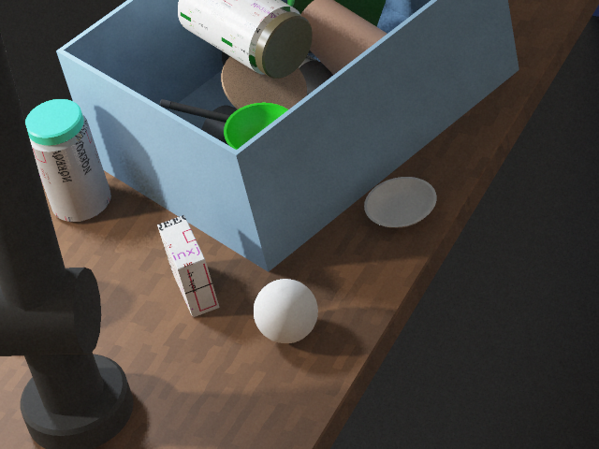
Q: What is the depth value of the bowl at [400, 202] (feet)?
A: 8.3 feet.
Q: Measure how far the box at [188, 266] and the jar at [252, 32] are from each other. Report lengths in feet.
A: 0.9 feet.
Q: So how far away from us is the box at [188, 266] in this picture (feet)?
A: 8.0 feet.
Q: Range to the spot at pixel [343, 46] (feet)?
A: 8.4 feet.
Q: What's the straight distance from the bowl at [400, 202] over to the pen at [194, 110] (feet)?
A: 0.8 feet.
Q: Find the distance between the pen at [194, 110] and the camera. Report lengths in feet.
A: 8.4 feet.
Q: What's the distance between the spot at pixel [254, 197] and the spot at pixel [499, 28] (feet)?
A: 1.2 feet.
